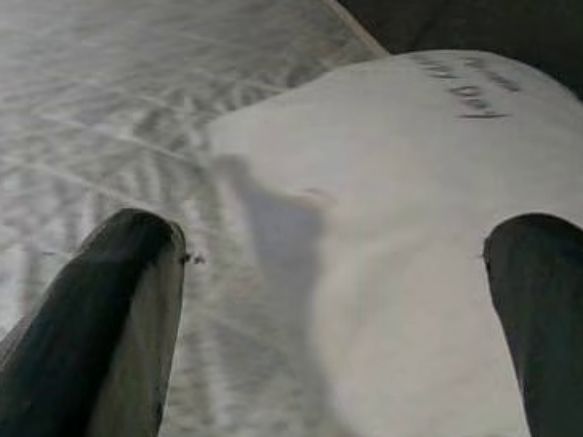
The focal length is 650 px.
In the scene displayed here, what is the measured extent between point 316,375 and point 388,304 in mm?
80

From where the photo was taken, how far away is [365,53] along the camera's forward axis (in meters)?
0.92

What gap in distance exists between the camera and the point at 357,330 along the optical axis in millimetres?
396

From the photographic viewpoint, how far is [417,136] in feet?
1.53

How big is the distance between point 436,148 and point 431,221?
2.70 inches

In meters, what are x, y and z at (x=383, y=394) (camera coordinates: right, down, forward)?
(0.051, 0.098, 0.368)

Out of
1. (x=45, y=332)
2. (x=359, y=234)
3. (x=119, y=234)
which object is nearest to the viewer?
(x=45, y=332)

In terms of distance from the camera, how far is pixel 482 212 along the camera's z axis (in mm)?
398

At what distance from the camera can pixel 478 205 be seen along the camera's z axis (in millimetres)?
403

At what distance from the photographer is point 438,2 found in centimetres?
76.8

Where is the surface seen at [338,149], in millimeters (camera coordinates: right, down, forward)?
(36, -52, 493)

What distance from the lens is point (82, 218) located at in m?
0.65

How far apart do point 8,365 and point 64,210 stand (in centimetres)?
62.3

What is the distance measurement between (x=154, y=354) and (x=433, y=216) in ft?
1.11

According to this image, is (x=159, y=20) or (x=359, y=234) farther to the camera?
(x=159, y=20)

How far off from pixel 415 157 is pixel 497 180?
2.39 inches

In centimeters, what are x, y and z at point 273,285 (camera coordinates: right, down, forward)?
(-1.4, 5.2, 51.3)

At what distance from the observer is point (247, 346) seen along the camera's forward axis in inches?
20.87

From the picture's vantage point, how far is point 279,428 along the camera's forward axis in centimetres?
47.5

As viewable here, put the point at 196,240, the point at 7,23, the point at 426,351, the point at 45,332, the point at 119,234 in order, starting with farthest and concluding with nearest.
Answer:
the point at 7,23 > the point at 196,240 > the point at 426,351 > the point at 119,234 > the point at 45,332

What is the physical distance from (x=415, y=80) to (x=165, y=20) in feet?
1.94

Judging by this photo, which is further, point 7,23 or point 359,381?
point 7,23

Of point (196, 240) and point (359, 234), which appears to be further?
point (196, 240)
